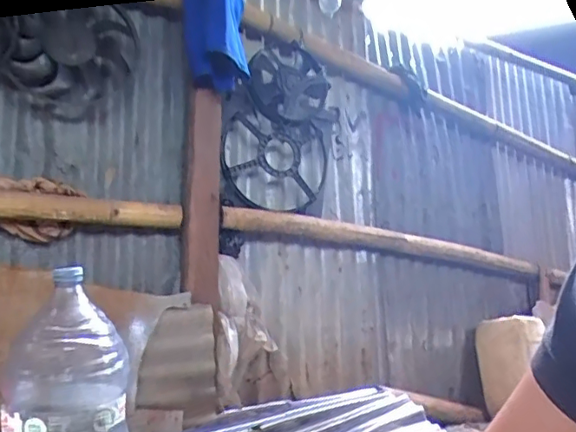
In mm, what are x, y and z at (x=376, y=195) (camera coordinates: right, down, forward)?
(335, -78, 2132)

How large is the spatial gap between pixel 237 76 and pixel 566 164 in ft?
5.83

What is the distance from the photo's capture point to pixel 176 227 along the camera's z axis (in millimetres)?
1726

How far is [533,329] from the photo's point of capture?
210.3 centimetres

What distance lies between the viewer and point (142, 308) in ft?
5.42

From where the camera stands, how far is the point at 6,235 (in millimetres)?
1514

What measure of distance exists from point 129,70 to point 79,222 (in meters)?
0.45

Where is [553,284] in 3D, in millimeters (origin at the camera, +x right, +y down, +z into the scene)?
(1141, 292, 2407)

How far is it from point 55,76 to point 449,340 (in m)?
1.66

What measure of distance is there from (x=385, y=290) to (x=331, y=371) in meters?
0.35

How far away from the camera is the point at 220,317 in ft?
5.48

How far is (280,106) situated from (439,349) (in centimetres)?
110.3

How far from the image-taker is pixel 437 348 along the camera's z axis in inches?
83.10

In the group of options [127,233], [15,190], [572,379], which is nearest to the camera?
[572,379]

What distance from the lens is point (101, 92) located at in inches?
55.90

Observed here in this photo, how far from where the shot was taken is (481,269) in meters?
2.30

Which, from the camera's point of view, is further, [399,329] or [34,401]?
[399,329]

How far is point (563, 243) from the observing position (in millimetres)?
2551

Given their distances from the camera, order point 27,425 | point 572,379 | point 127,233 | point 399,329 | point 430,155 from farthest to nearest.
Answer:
point 430,155 > point 399,329 > point 127,233 > point 27,425 > point 572,379

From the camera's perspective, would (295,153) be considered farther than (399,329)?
No

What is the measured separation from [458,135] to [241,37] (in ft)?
3.79

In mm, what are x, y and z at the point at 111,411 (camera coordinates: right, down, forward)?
(-361, 401, 1148)
